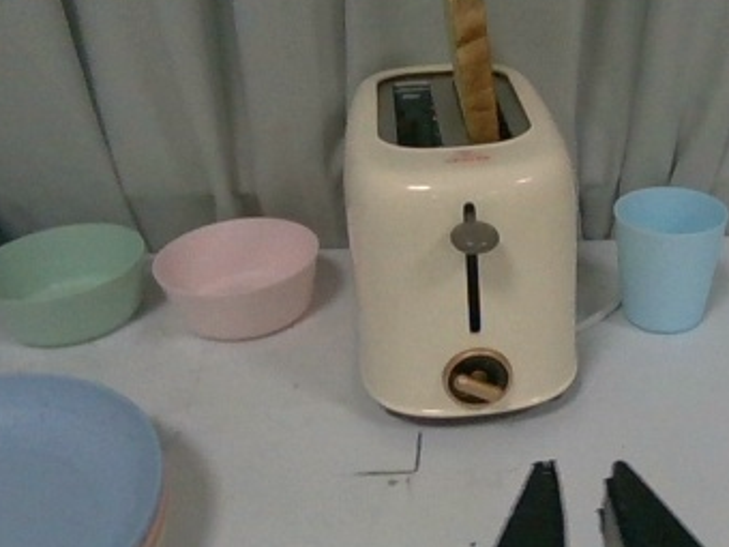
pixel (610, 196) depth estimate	66 centimeters
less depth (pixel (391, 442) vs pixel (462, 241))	pixel (462, 241)
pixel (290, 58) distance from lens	62 centimeters
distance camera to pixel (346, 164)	47 centimeters
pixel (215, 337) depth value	62 centimeters
